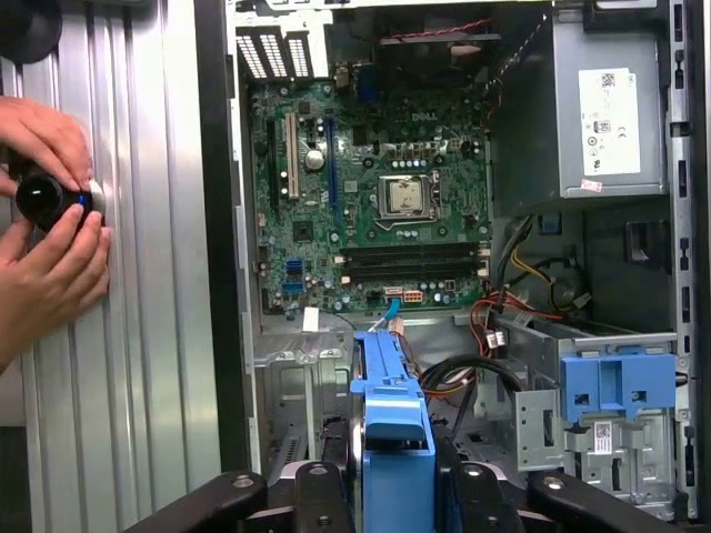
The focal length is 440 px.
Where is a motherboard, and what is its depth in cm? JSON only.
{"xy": [371, 189], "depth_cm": 46.1}
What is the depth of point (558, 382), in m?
0.326
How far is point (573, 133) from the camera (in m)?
0.323
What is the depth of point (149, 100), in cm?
47.3
